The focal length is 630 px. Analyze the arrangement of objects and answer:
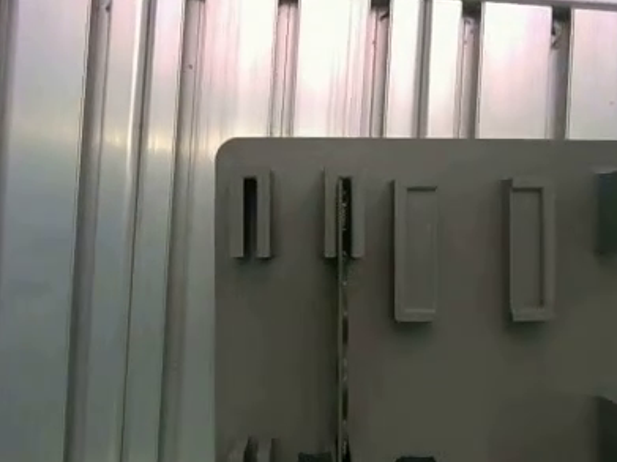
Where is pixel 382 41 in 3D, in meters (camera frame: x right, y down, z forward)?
(0.033, -0.083, 0.273)

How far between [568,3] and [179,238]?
0.649 feet

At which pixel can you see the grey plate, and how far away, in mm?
(480, 383), 259 mm

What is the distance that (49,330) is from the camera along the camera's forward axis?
0.27 metres

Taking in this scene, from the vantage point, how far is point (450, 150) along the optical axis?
26.1 centimetres

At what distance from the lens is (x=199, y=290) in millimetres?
267

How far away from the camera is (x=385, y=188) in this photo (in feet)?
0.85

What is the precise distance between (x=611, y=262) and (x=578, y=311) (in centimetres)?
2.5

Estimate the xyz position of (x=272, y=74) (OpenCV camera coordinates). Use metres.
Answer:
(-0.016, -0.067, 0.270)

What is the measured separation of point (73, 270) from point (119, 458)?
0.08 m

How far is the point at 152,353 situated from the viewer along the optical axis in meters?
0.27

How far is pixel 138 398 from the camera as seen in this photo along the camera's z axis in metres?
0.27

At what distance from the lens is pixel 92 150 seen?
0.884ft

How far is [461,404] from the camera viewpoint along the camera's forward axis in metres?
0.26

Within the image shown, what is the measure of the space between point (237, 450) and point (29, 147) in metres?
0.15
